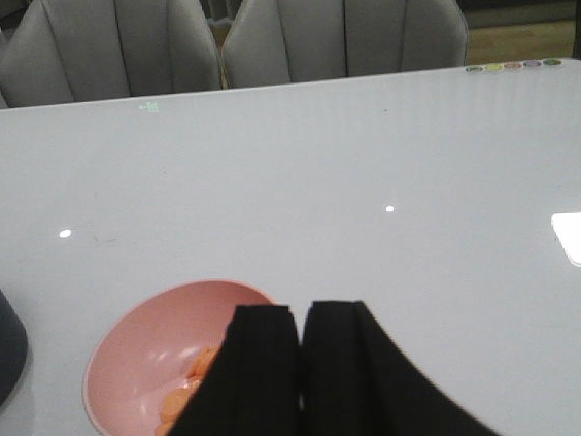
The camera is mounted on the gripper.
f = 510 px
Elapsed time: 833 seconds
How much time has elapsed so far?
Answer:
833 seconds
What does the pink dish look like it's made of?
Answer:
It looks like it's made of smooth plastic or glazed ceramic.
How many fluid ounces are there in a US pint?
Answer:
16 fluid ounces
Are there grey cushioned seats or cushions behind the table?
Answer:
Yes, there are.
How far does the camera sit from the bowl @ 157,355? I need it in cm. Leave out the unit.
Answer:
38.0
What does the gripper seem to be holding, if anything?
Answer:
Nothing that can be seen.
